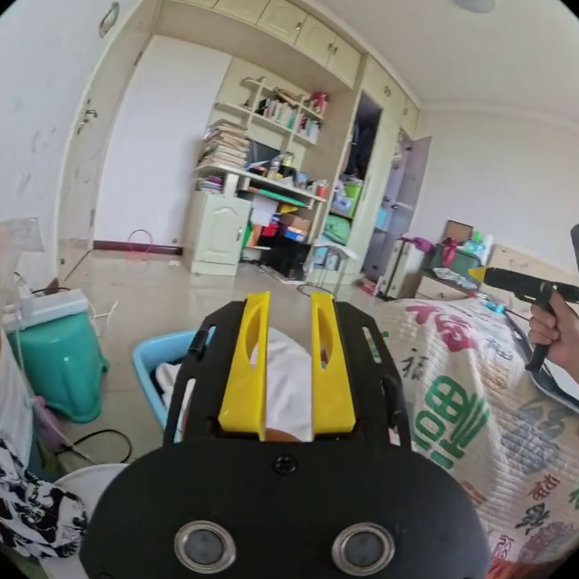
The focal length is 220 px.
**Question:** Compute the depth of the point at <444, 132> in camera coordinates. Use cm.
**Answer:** Around 252 cm.

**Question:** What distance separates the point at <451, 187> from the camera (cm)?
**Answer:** That's 259 cm.

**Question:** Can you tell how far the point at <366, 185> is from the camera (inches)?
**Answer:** The depth is 112 in.

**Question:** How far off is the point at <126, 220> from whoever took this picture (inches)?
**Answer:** The depth is 82 in.

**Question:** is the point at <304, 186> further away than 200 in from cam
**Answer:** no

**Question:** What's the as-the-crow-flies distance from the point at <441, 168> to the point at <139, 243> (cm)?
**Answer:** Roughly 435 cm in a straight line.

